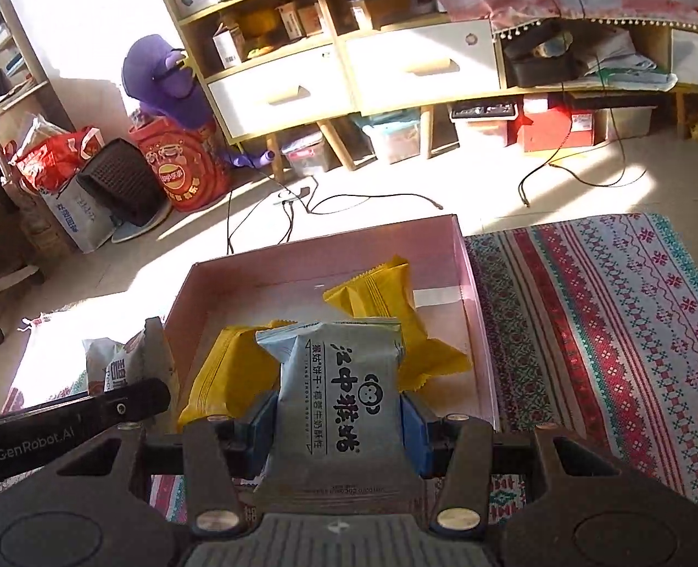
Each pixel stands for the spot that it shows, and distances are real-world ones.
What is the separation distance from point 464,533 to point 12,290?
189.6 cm

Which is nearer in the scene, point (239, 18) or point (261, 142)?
point (239, 18)

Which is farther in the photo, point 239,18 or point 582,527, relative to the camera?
point 239,18

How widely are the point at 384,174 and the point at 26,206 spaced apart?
134.9 cm

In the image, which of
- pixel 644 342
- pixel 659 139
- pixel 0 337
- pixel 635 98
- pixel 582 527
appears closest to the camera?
pixel 582 527

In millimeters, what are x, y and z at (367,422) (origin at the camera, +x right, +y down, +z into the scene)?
(6, 43, 123)

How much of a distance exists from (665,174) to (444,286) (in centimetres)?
94.6

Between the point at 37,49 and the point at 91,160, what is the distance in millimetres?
602

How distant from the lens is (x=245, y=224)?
1094mm

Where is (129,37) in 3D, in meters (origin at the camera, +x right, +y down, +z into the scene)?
(-0.718, -0.833, 1.036)

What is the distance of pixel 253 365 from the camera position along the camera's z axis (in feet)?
0.891

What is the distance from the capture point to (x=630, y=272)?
0.906 feet

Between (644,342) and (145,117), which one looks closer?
(644,342)

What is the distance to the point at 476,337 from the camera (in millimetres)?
245

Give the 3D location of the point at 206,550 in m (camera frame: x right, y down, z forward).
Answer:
(-0.020, 0.037, 0.046)

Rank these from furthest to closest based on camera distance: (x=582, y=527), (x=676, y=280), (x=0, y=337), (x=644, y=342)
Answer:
(x=0, y=337)
(x=676, y=280)
(x=644, y=342)
(x=582, y=527)

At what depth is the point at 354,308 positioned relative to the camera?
0.273 m

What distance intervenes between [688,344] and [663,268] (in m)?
0.079

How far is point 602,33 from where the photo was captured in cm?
75.8

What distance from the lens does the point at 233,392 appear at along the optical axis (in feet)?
0.809

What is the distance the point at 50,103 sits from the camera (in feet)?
3.894

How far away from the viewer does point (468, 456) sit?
76 mm

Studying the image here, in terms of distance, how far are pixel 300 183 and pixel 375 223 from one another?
332 millimetres
